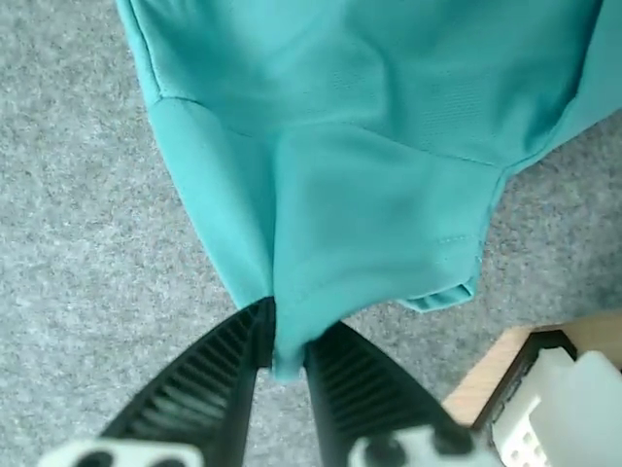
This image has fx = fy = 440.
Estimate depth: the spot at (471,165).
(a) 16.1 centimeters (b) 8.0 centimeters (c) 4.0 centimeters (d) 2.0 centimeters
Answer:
a
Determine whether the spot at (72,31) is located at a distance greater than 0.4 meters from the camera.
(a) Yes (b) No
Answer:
b
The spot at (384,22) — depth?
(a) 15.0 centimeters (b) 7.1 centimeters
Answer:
a
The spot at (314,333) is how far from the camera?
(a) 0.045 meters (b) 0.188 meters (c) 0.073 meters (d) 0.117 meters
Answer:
d
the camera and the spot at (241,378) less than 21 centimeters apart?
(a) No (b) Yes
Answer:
b
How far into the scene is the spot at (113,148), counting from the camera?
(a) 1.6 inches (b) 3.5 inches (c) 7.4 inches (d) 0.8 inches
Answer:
c
